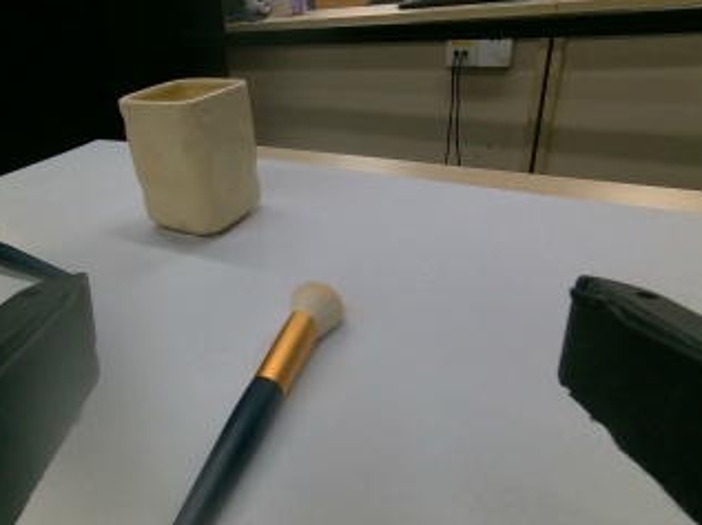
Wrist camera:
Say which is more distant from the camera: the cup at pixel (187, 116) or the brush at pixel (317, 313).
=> cup
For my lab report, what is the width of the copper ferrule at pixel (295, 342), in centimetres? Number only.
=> 1.9
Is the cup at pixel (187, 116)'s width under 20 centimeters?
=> yep
